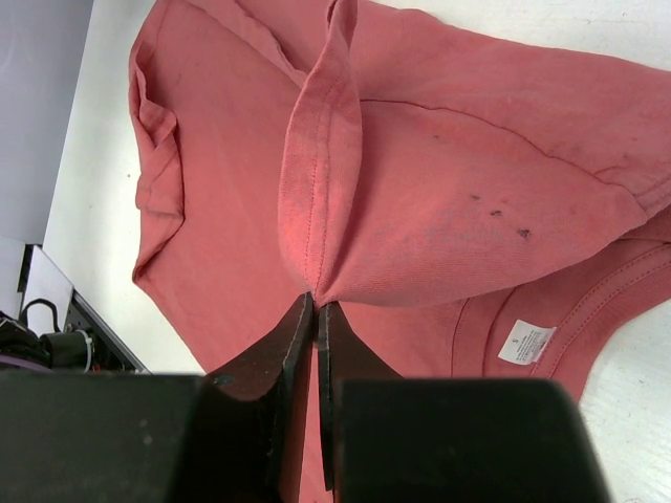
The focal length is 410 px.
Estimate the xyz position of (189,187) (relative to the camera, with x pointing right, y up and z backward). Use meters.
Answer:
(-0.167, 0.081, -0.467)

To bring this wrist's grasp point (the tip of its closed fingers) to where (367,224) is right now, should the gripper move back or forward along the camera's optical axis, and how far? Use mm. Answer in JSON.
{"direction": "forward", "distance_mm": 25}

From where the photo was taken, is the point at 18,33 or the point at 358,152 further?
the point at 18,33

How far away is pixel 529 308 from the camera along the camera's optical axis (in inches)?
9.68

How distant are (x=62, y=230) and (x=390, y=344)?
645 millimetres

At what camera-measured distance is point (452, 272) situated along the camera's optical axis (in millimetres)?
170

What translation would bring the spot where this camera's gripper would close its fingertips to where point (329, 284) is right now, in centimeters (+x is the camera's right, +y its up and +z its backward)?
(0.4, 0.7, 0.1)

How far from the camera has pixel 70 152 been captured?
691 mm

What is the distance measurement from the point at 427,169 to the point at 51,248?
0.742m

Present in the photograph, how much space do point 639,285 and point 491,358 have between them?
0.091 m

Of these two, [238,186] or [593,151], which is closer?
[593,151]

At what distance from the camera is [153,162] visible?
1.544 ft

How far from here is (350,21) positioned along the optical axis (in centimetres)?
19.8

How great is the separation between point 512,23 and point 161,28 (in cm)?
44.9

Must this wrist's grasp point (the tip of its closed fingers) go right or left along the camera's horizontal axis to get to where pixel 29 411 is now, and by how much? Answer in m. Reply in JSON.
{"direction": "left", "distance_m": 0.017}

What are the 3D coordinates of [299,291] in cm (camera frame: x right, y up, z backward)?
(-3.2, -3.0, -36.1)

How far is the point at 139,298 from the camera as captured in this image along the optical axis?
52.4 cm

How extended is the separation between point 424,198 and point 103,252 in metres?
0.556

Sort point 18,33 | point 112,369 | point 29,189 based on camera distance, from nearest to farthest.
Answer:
1. point 112,369
2. point 18,33
3. point 29,189

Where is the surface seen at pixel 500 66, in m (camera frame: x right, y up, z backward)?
(0.103, 0.119, -0.253)

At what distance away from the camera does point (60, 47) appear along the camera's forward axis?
69.7 centimetres

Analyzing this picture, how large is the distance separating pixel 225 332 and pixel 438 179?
0.289 meters

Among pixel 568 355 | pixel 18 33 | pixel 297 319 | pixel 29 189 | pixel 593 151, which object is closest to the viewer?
pixel 297 319

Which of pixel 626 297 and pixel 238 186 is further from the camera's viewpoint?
pixel 238 186

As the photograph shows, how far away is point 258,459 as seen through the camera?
2.17 inches

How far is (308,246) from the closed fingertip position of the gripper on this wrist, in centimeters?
2.2

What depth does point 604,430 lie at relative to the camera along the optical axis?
0.224 meters
